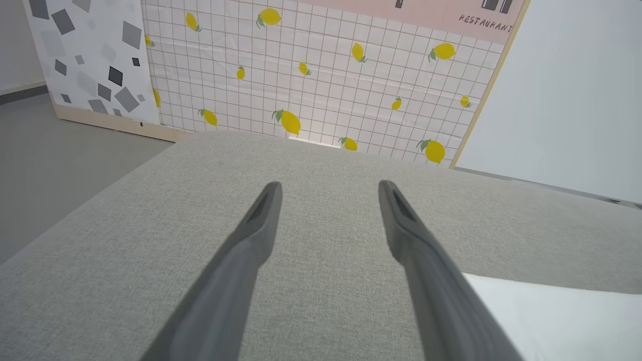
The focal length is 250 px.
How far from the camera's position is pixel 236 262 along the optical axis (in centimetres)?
7.2

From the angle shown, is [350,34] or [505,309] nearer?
[505,309]

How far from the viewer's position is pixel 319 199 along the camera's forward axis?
31.9cm

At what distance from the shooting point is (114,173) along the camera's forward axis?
0.887 meters

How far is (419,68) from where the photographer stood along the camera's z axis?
0.837 metres

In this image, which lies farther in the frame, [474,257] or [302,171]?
[302,171]

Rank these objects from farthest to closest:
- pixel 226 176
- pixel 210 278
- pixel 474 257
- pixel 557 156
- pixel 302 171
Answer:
pixel 557 156
pixel 302 171
pixel 226 176
pixel 474 257
pixel 210 278

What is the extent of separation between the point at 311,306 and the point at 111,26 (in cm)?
121.6

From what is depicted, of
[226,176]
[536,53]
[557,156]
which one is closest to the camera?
[226,176]

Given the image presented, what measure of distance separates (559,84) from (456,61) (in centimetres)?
52.9

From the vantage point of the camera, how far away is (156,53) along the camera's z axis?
2.964 feet

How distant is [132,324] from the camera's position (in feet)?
0.572

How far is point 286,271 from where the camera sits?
22.8cm

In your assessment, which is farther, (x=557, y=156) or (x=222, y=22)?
(x=557, y=156)

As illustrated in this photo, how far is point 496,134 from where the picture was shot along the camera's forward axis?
1.082 meters

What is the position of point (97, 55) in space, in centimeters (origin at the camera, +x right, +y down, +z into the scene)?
(-90.4, -46.5, 93.0)

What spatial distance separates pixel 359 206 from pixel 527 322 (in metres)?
0.197

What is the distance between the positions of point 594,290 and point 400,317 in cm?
24.0

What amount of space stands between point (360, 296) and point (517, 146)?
1251mm

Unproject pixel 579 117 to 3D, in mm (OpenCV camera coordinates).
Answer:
(1101, -234, 1007)

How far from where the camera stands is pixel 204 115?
40.04 inches

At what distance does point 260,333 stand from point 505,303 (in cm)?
22.7

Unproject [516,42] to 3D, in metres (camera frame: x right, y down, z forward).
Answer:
(0.730, -0.489, 0.898)
